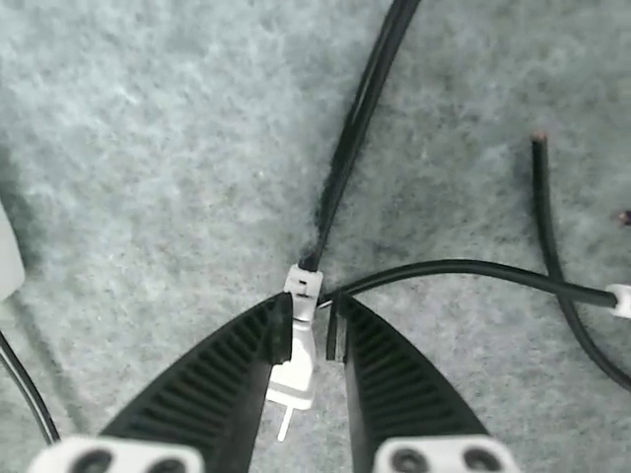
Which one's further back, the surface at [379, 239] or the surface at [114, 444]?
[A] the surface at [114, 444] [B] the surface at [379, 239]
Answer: [B] the surface at [379, 239]
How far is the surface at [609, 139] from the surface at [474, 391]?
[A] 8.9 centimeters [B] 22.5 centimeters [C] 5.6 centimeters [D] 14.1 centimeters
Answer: [A] 8.9 centimeters
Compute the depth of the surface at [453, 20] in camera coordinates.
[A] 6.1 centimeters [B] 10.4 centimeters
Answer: [B] 10.4 centimeters
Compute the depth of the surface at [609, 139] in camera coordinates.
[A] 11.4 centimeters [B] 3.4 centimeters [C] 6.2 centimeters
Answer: [A] 11.4 centimeters
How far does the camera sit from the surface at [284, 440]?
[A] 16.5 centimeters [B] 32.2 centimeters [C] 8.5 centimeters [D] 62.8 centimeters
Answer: [A] 16.5 centimeters
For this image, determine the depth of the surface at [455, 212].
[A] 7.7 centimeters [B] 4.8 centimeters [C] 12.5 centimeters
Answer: [C] 12.5 centimeters
